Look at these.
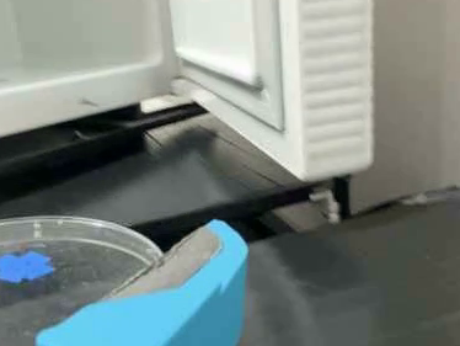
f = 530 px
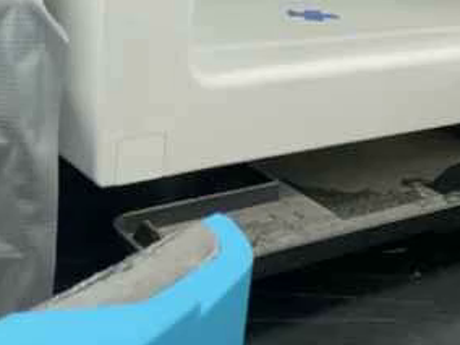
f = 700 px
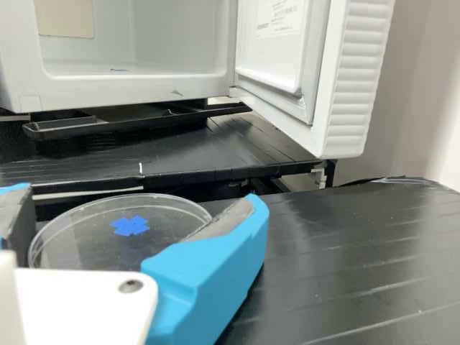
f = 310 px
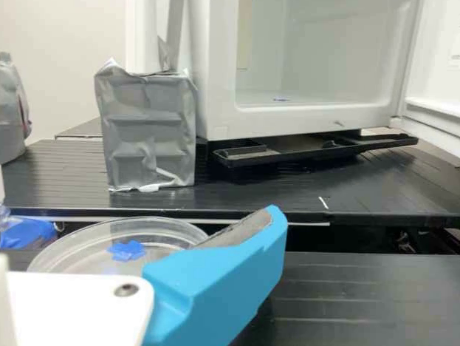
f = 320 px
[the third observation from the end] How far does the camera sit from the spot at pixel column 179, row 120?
Approximately 237 mm.
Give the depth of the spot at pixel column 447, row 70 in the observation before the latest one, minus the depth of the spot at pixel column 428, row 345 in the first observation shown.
86 mm.
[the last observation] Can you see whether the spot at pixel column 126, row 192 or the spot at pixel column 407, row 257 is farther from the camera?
The spot at pixel column 126, row 192.
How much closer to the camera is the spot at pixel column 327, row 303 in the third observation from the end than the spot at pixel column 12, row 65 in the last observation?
171 mm.
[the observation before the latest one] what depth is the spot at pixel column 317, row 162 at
Approximately 334 mm.
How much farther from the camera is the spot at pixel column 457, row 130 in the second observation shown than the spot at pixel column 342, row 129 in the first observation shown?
119 mm.
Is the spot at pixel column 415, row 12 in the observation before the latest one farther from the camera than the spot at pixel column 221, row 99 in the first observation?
No.
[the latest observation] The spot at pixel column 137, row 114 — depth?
Approximately 306 mm.
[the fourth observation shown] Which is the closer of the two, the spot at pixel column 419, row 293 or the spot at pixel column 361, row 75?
The spot at pixel column 419, row 293.
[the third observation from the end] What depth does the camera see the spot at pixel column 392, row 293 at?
Approximately 267 mm.
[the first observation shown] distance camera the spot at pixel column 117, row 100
Approximately 500 mm.
